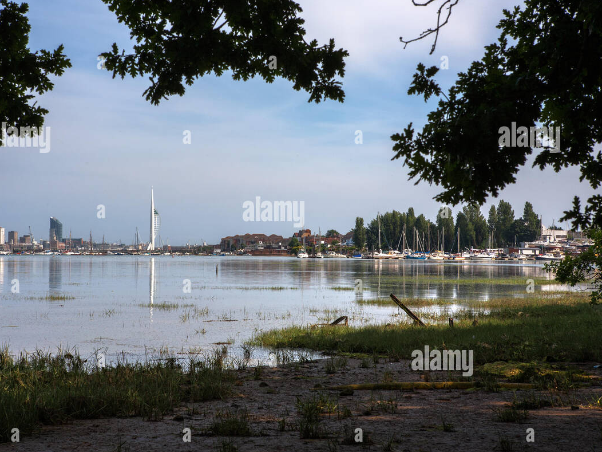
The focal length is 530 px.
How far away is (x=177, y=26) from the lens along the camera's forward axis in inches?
351

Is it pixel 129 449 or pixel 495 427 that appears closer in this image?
pixel 129 449

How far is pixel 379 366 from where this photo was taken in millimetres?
15490

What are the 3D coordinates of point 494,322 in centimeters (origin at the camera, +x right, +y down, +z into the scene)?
(893, 447, 2485)

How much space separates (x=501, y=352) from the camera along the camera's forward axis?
52.7 ft

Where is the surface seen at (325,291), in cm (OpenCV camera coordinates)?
(255, 679, 5478)

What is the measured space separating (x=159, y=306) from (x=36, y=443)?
1225 inches

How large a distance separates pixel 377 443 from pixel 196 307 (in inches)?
1259

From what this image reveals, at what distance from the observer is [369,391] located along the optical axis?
11.7 meters

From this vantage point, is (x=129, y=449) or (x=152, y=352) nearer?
(x=129, y=449)

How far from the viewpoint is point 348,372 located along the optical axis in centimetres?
1463

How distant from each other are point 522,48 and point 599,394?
702 centimetres

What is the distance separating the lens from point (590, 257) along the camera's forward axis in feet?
58.1

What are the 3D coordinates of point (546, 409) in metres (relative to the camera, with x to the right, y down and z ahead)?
(4.36, 3.27, 9.54)

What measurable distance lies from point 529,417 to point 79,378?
30.1 feet

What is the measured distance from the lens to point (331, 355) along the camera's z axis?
18.3 meters

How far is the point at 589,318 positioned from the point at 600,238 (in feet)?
29.9

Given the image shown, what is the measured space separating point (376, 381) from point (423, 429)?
15.1ft

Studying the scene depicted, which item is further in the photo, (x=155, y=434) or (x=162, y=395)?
(x=162, y=395)

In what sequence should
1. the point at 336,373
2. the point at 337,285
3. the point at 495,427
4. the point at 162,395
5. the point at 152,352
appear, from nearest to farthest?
the point at 495,427 < the point at 162,395 < the point at 336,373 < the point at 152,352 < the point at 337,285

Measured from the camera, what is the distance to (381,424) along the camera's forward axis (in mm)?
8644

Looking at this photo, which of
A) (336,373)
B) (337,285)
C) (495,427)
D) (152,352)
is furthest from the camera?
(337,285)

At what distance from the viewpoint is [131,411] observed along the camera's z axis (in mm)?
9448
